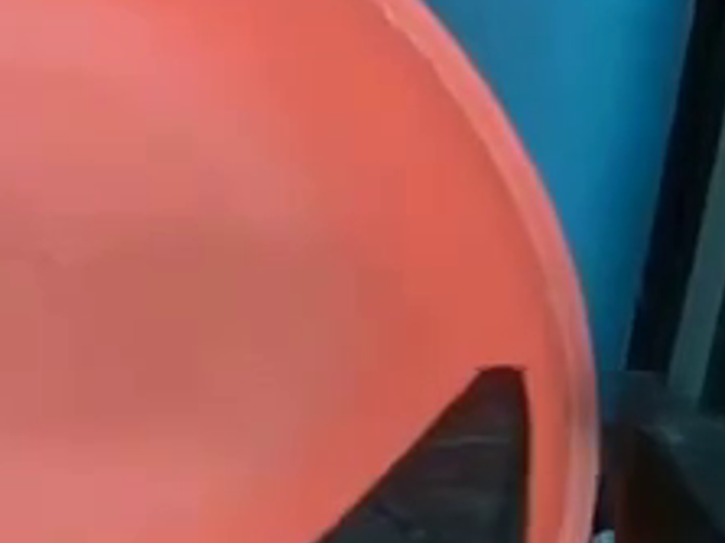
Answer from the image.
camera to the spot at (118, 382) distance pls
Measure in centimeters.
The spot at (118, 382) sits about 15.4 centimeters away.
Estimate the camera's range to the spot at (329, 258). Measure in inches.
Estimated at 5.4 inches.
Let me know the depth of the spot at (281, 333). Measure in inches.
I'd say 5.7 inches.
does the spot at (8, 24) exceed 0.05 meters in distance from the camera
yes
